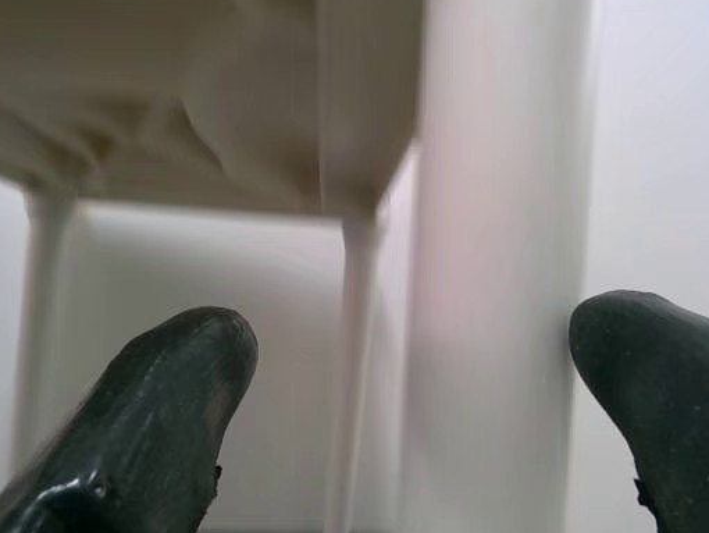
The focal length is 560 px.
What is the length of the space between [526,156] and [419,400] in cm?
4.9

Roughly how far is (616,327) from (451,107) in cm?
4.6

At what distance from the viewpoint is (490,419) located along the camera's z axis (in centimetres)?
9.9

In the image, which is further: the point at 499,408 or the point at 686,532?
the point at 499,408

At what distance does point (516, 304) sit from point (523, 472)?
1.19 inches

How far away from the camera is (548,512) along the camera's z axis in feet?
0.340

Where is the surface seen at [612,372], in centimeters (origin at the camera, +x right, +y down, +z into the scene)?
(4.0, 1.7, 8.7)

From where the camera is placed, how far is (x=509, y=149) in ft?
0.312

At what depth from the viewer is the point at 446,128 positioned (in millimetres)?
100

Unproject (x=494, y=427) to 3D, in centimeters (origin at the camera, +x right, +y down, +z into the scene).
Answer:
(2.5, 2.8, 9.8)

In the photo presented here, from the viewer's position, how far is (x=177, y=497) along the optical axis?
6.9cm

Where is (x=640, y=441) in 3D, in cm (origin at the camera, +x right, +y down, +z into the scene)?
(4.1, 2.5, 7.9)

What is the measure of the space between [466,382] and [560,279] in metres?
0.025

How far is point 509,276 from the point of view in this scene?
98 millimetres

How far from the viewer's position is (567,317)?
0.332ft

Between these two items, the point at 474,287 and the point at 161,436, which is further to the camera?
the point at 474,287

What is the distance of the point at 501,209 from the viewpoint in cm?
9.7

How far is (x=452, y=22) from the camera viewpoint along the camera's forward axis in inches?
3.81

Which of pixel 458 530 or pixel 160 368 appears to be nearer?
pixel 160 368

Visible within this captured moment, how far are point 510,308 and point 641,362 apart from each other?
2.4cm
